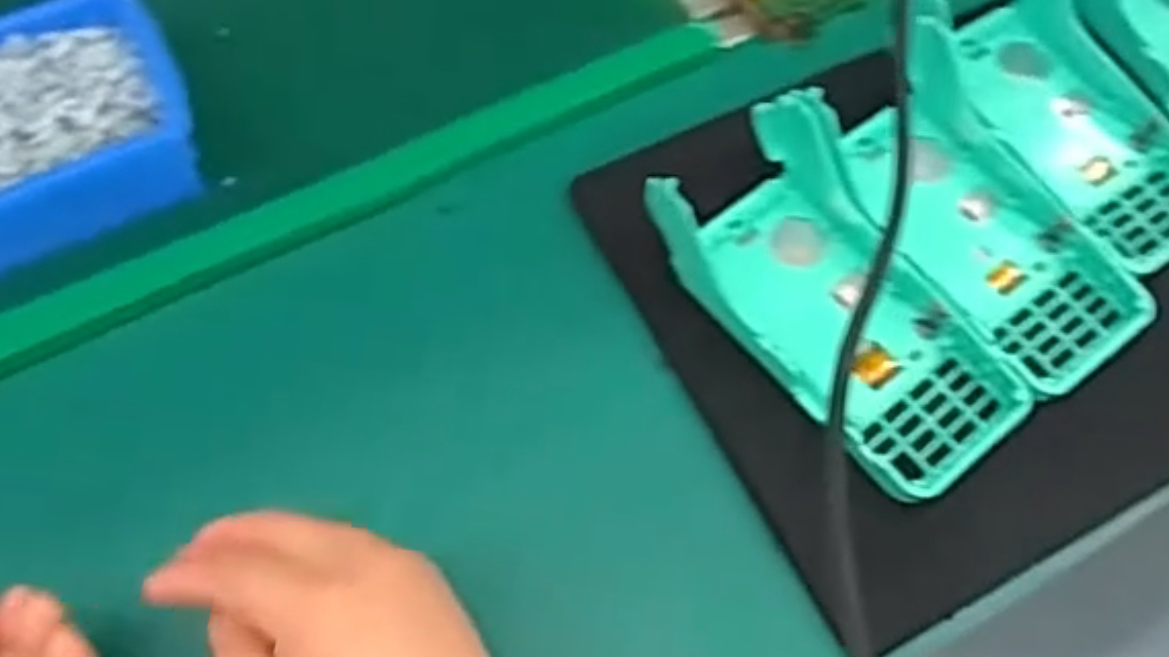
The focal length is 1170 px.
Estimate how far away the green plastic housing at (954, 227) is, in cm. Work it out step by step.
Opposite edges: (790, 92), (1102, 367)
True span ≈ 18.4 cm
Span in pixels = √((1102 - 790)² + (367 - 92)²) = 416 px
Depth = focal length · true span / span in pixels = 1170 · 18.4 / 416 = 51.8 cm
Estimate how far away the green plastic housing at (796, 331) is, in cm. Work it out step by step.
Opposite edges: (650, 178), (954, 484)
True span ≈ 18.4 cm
Span in pixels = √((954 - 650)² + (484 - 178)²) = 431 px
Depth = focal length · true span / span in pixels = 1170 · 18.4 / 431 = 49.9 cm
